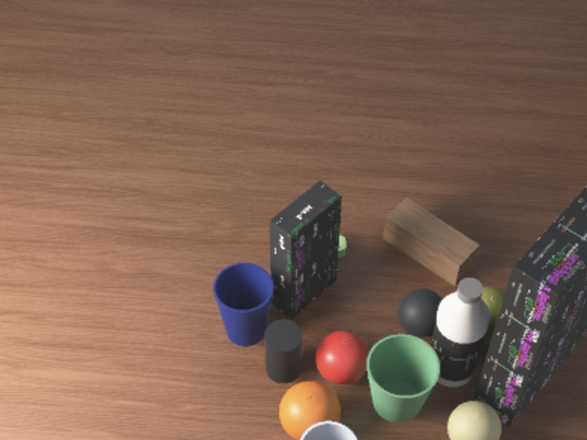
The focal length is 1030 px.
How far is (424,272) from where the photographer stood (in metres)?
1.467

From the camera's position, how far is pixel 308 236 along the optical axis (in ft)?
4.283

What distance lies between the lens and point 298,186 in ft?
5.134

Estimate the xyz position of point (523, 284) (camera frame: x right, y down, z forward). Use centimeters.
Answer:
(24.9, 7.0, 110.8)

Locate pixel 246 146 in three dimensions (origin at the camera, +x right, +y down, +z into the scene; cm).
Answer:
(-7.2, -11.4, 161.6)

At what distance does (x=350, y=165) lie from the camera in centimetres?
159.1

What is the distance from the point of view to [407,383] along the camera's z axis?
1.350m

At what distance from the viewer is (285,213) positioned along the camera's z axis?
1294 mm

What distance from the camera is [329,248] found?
4.515ft

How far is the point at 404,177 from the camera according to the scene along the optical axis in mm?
1577

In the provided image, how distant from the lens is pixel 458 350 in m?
1.280

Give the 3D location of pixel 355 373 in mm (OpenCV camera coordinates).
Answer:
(79, 196, 1314)
